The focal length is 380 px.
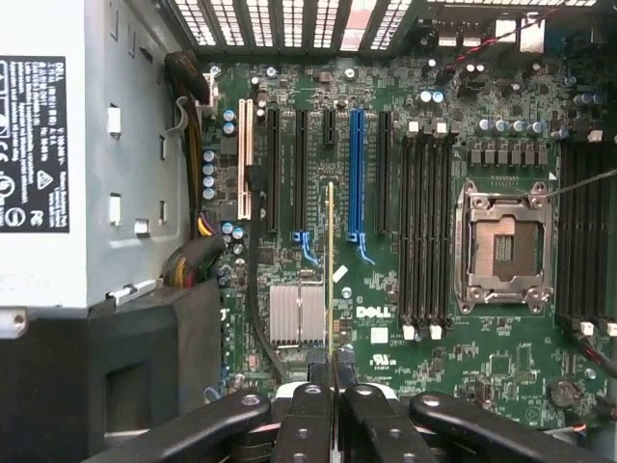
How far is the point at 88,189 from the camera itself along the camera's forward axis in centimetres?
14.4

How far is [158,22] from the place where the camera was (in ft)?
0.71

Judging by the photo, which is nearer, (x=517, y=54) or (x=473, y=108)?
(x=517, y=54)

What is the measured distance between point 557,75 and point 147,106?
300 mm

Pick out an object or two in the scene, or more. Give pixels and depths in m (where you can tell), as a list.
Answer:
- motherboard (462, 367): 0.297 m
- ram (331, 269)

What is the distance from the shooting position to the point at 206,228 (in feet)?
0.83

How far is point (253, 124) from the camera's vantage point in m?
0.28

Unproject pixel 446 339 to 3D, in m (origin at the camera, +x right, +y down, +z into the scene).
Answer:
(0.109, 0.081, 0.296)

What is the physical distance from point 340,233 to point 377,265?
1.47 inches

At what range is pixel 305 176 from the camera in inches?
11.15

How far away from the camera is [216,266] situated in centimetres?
27.8

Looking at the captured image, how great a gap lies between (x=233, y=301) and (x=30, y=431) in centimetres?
15.9

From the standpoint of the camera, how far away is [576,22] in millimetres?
269

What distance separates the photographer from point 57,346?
0.14 m

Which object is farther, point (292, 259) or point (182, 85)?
point (292, 259)

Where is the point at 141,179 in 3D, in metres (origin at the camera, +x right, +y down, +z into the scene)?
(-0.086, -0.029, 0.196)

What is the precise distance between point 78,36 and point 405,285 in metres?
0.25

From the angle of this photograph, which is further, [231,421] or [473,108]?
[473,108]
